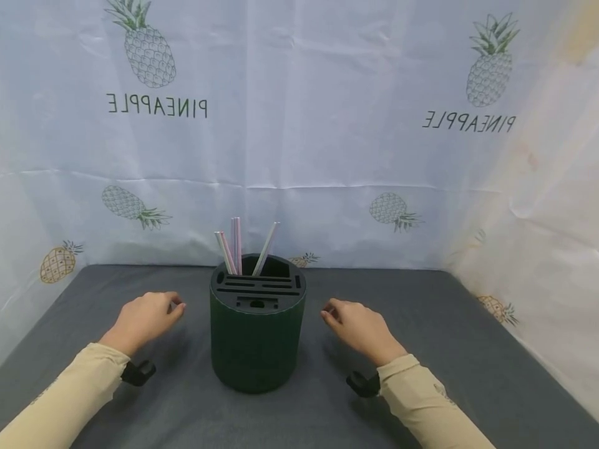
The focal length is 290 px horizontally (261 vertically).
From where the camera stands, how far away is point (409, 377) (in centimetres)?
40.8

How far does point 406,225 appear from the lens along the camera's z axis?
77.5 cm

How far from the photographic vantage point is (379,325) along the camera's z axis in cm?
47.8

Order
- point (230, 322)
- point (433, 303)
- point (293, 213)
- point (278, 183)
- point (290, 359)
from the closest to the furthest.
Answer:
point (230, 322)
point (290, 359)
point (278, 183)
point (293, 213)
point (433, 303)

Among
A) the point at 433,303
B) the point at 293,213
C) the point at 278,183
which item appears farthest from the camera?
the point at 433,303

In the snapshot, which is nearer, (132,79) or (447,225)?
(132,79)

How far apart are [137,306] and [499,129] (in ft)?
2.56

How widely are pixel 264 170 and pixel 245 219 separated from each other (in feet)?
0.43

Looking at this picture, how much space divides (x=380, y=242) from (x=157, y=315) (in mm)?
585

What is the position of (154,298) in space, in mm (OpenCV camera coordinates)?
(-236, 134, 443)

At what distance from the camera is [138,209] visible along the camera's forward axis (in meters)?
0.60

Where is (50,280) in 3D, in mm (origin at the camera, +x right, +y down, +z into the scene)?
(-634, 160, 657)

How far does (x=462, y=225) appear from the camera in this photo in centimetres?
77.7

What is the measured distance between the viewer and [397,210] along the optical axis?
2.436 feet

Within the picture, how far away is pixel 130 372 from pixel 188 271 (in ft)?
1.17

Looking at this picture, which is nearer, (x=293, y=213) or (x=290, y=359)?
(x=290, y=359)

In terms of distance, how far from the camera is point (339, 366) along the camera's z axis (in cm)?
55.5

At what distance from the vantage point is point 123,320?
0.40 metres

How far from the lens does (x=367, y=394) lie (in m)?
0.44

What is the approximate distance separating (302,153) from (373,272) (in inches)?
18.14

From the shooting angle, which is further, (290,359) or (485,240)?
(485,240)

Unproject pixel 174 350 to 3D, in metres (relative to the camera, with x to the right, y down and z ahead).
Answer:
(-0.238, 0.267, 0.521)

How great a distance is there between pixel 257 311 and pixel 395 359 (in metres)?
0.21
